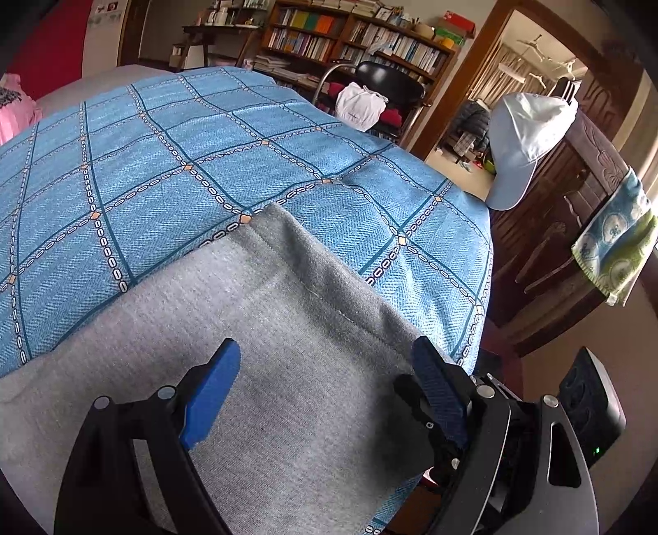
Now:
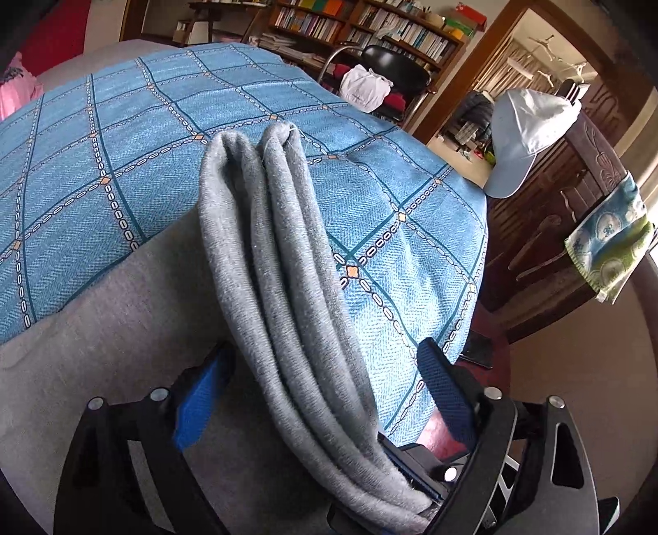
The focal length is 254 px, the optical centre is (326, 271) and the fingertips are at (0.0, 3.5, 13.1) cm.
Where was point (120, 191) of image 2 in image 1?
[109, 227]
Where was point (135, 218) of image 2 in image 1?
[123, 256]
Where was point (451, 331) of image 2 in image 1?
[458, 358]
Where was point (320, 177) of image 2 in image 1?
[314, 205]
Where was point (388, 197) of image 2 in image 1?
[387, 220]
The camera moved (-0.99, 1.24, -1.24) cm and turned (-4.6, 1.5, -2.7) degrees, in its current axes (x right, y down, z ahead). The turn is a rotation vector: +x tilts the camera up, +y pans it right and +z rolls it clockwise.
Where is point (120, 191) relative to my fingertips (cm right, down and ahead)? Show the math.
In image 1: (109, 227)
Lens distortion: too large to triangulate
Depth by eye ≈ 18.2 cm
Right of the camera ≈ -20.7 cm
Down from the camera ≈ -8.0 cm
From the fingertips = (right, down, depth) − fingertips = (-20.7, -8.0, 18.2) − (0.0, 3.5, 13.1) = (-20.7, -11.5, 5.1) cm
Between the fingers? no
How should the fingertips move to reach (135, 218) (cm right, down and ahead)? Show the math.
In image 1: (123, 256)
Lens distortion: too large to triangulate
Depth by eye ≈ 17.6 cm
Right of the camera ≈ -17.1 cm
Down from the camera ≈ -4.8 cm
From the fingertips = (right, down, depth) − fingertips = (-17.1, -4.8, 17.6) − (0.0, 3.5, 13.1) = (-17.1, -8.3, 4.5) cm
Between the fingers? no
